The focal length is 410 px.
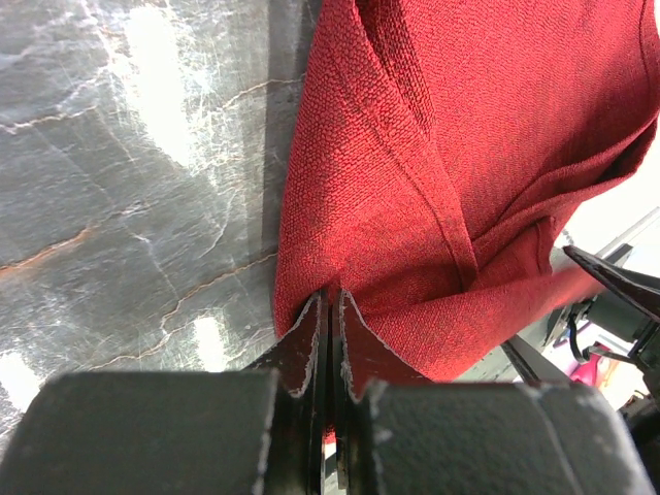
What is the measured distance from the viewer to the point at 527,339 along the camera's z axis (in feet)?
1.37

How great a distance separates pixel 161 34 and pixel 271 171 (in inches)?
1.70

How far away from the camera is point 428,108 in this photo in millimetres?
136

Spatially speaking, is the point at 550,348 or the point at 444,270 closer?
the point at 444,270

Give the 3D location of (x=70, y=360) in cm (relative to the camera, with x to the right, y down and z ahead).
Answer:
(-6.7, 2.8, 10.1)

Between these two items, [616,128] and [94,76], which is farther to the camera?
[616,128]

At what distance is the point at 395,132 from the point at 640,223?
22.56 inches

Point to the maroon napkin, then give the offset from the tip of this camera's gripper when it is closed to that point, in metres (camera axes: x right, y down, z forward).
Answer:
[433,155], offset (0.037, -0.052, -0.004)

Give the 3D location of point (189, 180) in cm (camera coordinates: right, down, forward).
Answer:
(-3.6, -1.7, 9.9)

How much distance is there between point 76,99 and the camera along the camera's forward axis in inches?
3.01

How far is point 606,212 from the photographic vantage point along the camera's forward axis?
386 millimetres

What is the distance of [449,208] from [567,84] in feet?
0.32

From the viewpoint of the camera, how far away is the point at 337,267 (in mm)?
143

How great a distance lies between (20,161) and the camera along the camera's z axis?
75mm

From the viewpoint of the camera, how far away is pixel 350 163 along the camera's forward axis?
0.392 feet

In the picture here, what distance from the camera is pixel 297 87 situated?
106 millimetres

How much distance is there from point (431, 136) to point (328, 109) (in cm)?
5.1

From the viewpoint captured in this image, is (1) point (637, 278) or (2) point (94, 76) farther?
(1) point (637, 278)
